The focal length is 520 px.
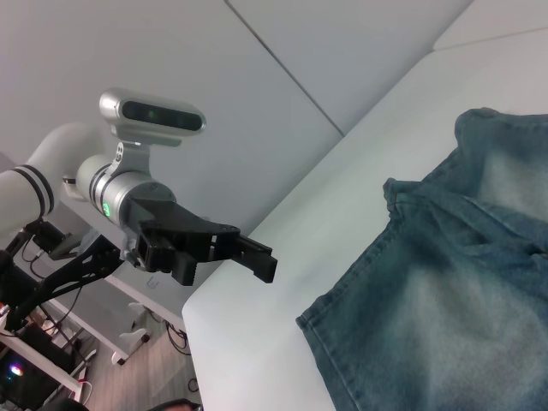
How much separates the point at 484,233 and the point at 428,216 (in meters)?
0.08

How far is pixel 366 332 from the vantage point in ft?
1.50

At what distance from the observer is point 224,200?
858mm

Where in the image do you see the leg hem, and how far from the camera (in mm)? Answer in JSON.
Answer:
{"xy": [328, 355], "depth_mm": 470}

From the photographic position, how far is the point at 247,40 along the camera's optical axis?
0.81m

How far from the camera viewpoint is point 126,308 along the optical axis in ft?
12.20

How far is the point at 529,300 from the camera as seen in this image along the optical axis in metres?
0.35

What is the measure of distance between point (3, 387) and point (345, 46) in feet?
12.13

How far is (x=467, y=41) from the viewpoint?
2.583 feet

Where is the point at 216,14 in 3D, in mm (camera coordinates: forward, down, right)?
(786, -291, -95)

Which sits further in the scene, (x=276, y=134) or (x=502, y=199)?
(x=276, y=134)

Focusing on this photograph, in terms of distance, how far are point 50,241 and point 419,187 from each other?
181.3 centimetres

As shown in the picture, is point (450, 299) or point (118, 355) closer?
point (450, 299)

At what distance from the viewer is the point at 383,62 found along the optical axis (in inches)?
34.66

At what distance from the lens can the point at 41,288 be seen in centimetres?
156.0

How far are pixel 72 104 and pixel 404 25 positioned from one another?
54.4cm

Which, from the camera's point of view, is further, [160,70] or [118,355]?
[118,355]

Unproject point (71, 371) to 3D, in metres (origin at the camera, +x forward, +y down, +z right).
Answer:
(4.028, 1.264, -1.600)
